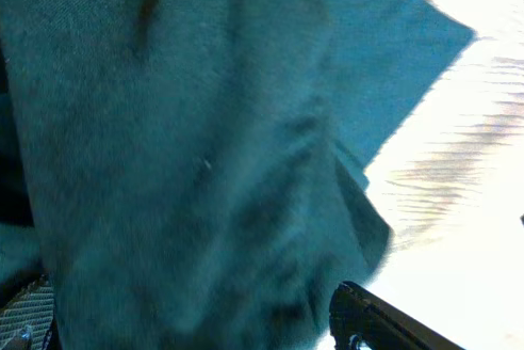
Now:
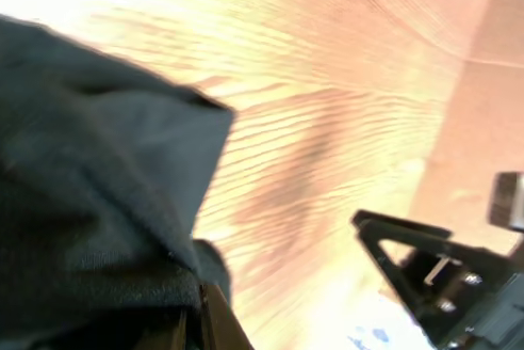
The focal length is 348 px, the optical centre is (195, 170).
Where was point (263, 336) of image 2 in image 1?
hidden
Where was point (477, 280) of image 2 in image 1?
out of view
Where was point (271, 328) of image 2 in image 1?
hidden
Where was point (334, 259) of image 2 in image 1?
[457, 265]
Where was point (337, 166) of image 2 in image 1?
[505, 159]
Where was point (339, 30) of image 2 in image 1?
out of view
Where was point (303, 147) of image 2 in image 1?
[481, 123]
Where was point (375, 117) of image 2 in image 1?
out of view
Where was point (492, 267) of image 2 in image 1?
out of view
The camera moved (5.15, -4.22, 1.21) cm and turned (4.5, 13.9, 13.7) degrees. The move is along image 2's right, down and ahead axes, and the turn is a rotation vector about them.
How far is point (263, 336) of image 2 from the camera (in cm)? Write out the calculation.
In image 1: hidden, so can't triangulate
Depth by eye ~ 43.4 cm
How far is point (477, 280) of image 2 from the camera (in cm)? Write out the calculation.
In image 1: out of view, so can't triangulate
Depth by eye ~ 19.9 cm
